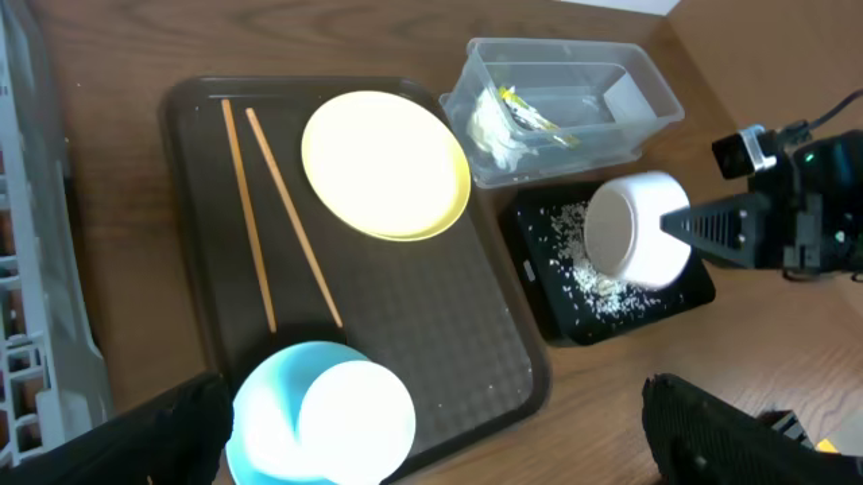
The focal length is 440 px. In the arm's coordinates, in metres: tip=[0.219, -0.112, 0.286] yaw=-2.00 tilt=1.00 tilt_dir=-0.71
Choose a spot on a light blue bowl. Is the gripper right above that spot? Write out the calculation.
Light blue bowl: pixel (262, 449)
Spot straight below the gripper: (293, 444)
Error right in the picture ~ -0.014 m
Error up in the picture ~ -0.001 m
Picture right, in the arm's axes = (cos(yaw), sin(yaw)) = (cos(-2.00), sin(-2.00)) = (-0.416, -0.909)
Picture up, in the arm's axes = (-sin(yaw), cos(yaw)) = (0.909, -0.416)
Move = error right * picture right + error up * picture up = -0.014 * (-0.416, -0.909) + (-0.001) * (0.909, -0.416) = (0.005, 0.013) m
Goal = tip + move = (0.219, -0.112) + (0.005, 0.013) = (0.224, -0.099) m
Length of the move = sqrt(0.005**2 + 0.013**2) = 0.014 m
Lined up (within 0.02 m)? 0.014 < 0.02, so yes
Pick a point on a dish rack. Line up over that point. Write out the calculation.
Dish rack: pixel (55, 392)
Spot straight below the gripper: (293, 444)
Error right in the picture ~ -0.124 m
Error up in the picture ~ 0.018 m
Picture right, in the arm's axes = (cos(yaw), sin(yaw)) = (cos(-2.00), sin(-2.00)) = (-0.416, -0.909)
Picture up, in the arm's axes = (-sin(yaw), cos(yaw)) = (0.909, -0.416)
Move = error right * picture right + error up * picture up = -0.124 * (-0.416, -0.909) + 0.018 * (0.909, -0.416) = (0.068, 0.105) m
Goal = tip + move = (0.219, -0.112) + (0.068, 0.105) = (0.287, -0.007) m
Length of the move = sqrt(0.068**2 + 0.105**2) = 0.125 m
Lined up before moving (within 0.02 m)? 0.125 >= 0.02, so no
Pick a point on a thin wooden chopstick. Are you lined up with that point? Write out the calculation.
Thin wooden chopstick: pixel (250, 112)
Spot straight below the gripper: (293, 444)
Error right in the picture ~ -0.083 m
Error up in the picture ~ 0.305 m
Picture right, in the arm's axes = (cos(yaw), sin(yaw)) = (cos(-2.00), sin(-2.00)) = (-0.416, -0.909)
Picture up, in the arm's axes = (-sin(yaw), cos(yaw)) = (0.909, -0.416)
Move = error right * picture right + error up * picture up = -0.083 * (-0.416, -0.909) + 0.305 * (0.909, -0.416) = (0.312, -0.051) m
Goal = tip + move = (0.219, -0.112) + (0.312, -0.051) = (0.531, -0.163) m
Length of the move = sqrt(0.312**2 + (-0.051)**2) = 0.316 m
Lined up (within 0.02 m)? 0.316 >= 0.02, so no
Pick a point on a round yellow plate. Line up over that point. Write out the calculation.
Round yellow plate: pixel (384, 162)
Spot straight below the gripper: (293, 444)
Error right in the picture ~ 0.060 m
Error up in the picture ~ 0.286 m
Picture right, in the arm's axes = (cos(yaw), sin(yaw)) = (cos(-2.00), sin(-2.00)) = (-0.416, -0.909)
Picture up, in the arm's axes = (-sin(yaw), cos(yaw)) = (0.909, -0.416)
Move = error right * picture right + error up * picture up = 0.060 * (-0.416, -0.909) + 0.286 * (0.909, -0.416) = (0.235, -0.174) m
Goal = tip + move = (0.219, -0.112) + (0.235, -0.174) = (0.454, -0.286) m
Length of the move = sqrt(0.235**2 + (-0.174)**2) = 0.292 m
Lined up before moving (within 0.02 m)? 0.292 >= 0.02, so no
